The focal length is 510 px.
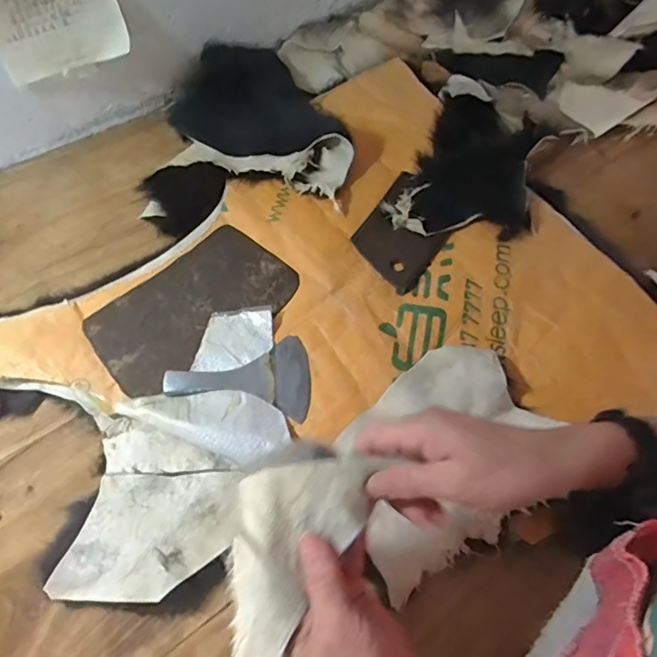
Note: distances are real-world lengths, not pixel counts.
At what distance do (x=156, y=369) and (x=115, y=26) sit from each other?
395mm

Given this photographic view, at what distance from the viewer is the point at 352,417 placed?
488 millimetres

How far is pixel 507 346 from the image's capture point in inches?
21.09

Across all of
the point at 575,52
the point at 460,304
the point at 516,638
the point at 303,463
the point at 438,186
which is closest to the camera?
the point at 303,463

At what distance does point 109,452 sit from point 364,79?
1.856 feet

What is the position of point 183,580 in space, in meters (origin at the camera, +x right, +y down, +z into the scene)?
(-0.118, 0.204, 0.416)

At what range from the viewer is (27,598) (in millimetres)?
425

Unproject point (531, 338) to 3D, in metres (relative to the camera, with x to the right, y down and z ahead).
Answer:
(0.214, 0.011, 0.539)

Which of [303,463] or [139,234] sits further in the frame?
[139,234]

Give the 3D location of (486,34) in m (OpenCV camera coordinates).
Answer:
(0.238, -0.443, 0.773)

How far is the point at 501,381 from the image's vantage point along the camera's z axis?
1.609ft

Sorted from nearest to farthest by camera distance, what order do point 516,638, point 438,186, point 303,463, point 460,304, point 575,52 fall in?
point 303,463 < point 516,638 < point 460,304 < point 438,186 < point 575,52

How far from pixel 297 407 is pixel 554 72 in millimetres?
615

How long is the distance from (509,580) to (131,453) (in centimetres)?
35.5

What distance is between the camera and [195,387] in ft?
1.620

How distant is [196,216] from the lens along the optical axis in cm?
61.4

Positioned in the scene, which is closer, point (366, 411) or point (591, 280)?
point (366, 411)

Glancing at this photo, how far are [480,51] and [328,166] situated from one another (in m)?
0.324

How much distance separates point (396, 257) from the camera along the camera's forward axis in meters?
0.589

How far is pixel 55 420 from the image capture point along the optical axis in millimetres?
491

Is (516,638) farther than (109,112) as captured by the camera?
No

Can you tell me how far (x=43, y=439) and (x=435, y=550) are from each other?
1.227 ft

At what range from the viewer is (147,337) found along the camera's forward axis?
524 mm
